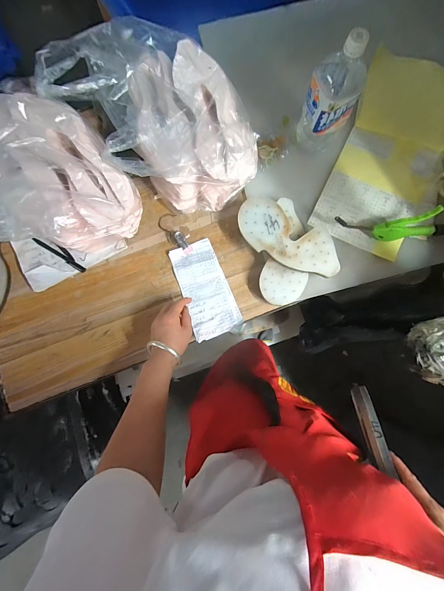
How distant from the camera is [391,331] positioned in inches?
21.62

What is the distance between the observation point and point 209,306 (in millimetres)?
571

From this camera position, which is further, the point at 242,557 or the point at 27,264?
the point at 27,264

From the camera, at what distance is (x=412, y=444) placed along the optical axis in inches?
46.37

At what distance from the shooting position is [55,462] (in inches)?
32.07

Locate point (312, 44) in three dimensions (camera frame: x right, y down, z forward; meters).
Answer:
(0.213, -0.590, 0.639)

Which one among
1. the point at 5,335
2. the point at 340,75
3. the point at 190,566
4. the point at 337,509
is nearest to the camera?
the point at 190,566

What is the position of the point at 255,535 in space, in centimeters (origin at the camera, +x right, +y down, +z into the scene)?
(2.2, 15.6, 17.7)

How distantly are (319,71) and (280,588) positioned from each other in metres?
0.651

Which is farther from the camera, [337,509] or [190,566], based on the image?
[337,509]

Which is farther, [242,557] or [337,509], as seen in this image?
[337,509]

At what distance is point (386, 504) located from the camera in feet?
0.715

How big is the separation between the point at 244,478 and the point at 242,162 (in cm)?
51.7

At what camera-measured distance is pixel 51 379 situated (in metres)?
0.552

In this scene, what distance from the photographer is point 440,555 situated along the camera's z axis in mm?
187

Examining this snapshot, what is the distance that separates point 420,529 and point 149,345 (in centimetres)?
40.7

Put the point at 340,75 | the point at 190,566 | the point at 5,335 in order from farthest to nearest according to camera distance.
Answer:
1. the point at 5,335
2. the point at 340,75
3. the point at 190,566

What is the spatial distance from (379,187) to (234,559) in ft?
2.156

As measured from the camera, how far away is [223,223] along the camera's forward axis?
1.972 feet

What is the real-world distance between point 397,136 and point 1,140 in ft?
2.432

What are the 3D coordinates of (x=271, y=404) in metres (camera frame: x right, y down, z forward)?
(0.075, 0.166, 0.414)

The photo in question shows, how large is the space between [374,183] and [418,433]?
114.2 cm

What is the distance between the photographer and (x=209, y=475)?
1.053ft
